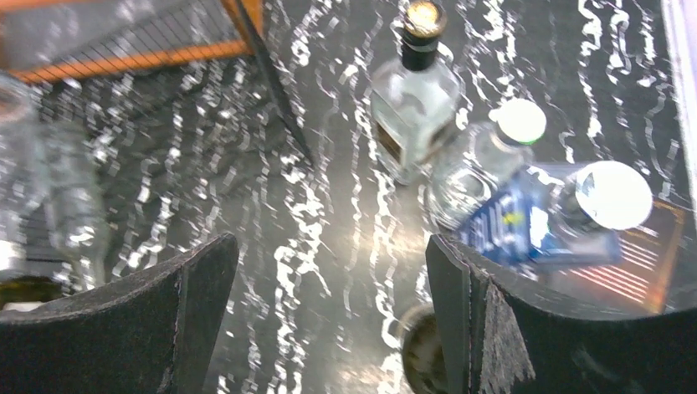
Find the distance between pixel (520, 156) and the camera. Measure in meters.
0.290 m

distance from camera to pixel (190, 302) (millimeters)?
106 mm

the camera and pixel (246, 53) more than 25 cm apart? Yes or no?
Yes

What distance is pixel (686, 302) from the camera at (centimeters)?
42.6 cm

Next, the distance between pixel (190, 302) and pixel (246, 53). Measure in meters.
0.547 m

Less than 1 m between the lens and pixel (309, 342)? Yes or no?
Yes

